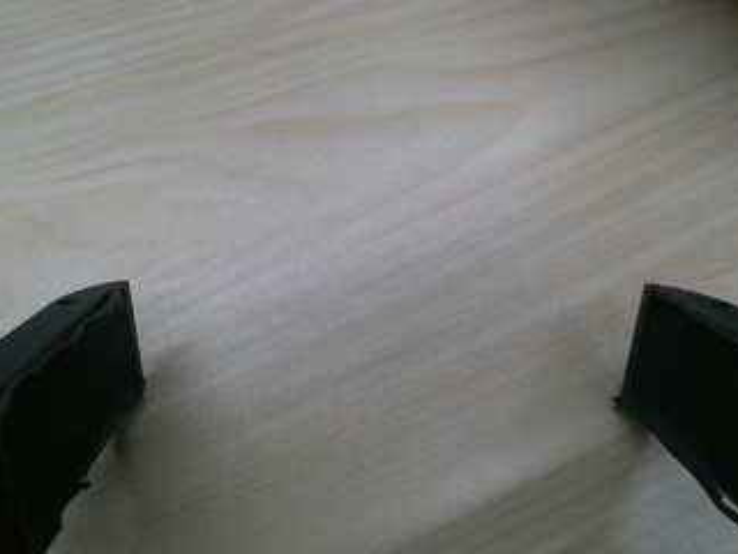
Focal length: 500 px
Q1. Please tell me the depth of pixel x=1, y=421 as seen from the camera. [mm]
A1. 54 mm

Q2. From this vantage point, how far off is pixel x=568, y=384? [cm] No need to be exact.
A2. 10 cm

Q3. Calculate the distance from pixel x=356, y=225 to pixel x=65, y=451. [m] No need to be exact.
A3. 0.07 m

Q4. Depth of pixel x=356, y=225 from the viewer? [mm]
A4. 113 mm

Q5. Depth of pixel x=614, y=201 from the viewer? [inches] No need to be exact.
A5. 5 in

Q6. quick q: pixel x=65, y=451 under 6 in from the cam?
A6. yes

